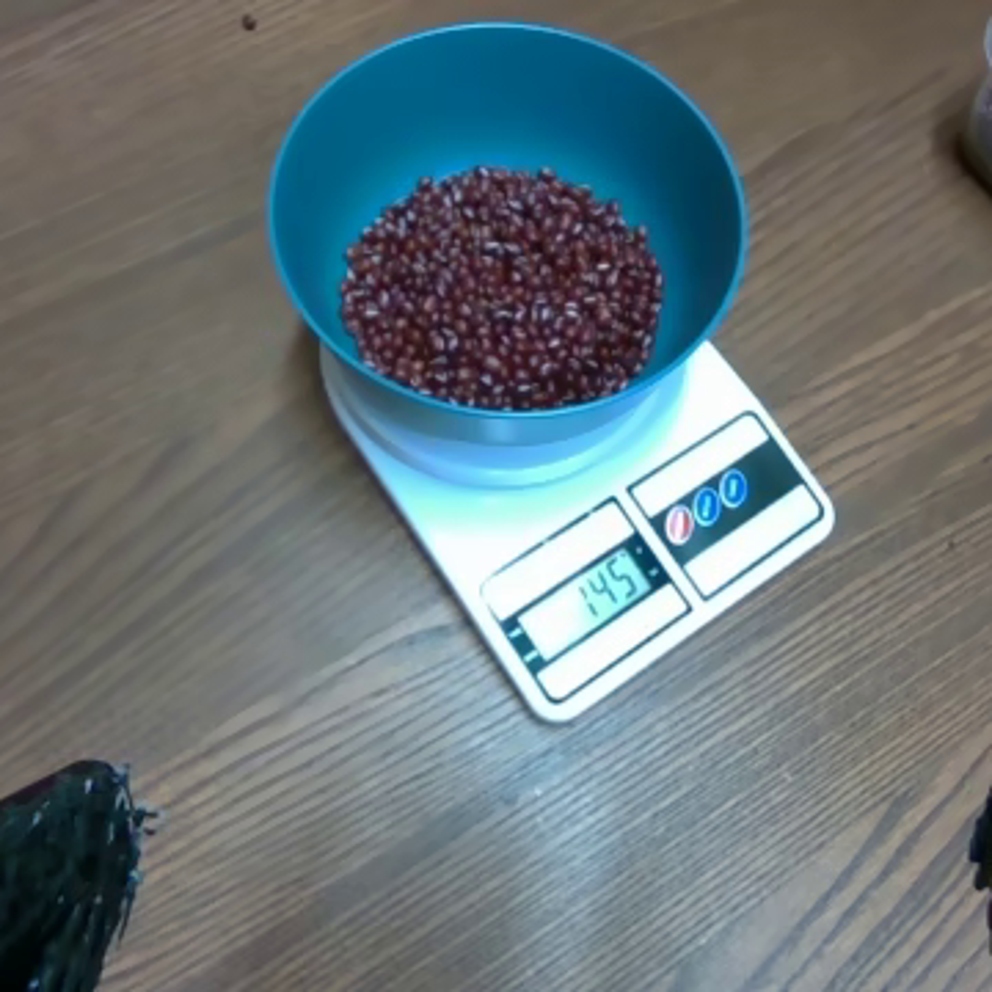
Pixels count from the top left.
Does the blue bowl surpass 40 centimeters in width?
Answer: no
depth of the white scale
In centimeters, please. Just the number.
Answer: 35.6
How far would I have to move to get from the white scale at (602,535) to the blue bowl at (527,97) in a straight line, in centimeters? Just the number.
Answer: 17.9
